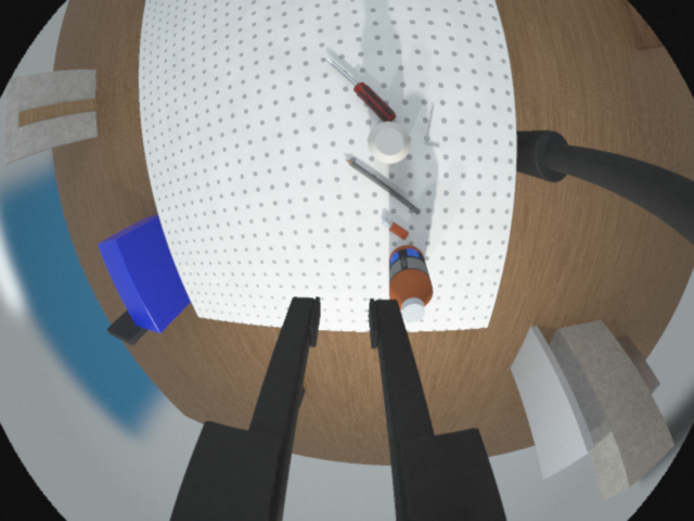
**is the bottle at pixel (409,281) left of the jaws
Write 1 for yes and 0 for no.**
0

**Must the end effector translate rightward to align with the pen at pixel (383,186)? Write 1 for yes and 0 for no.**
1

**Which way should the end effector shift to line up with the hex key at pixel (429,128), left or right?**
right

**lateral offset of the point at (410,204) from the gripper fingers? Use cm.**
right 9.9 cm

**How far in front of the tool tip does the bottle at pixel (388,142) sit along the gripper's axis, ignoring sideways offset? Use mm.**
roughly 168 mm

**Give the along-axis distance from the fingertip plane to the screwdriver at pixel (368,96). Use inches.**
roughly 10.5 in

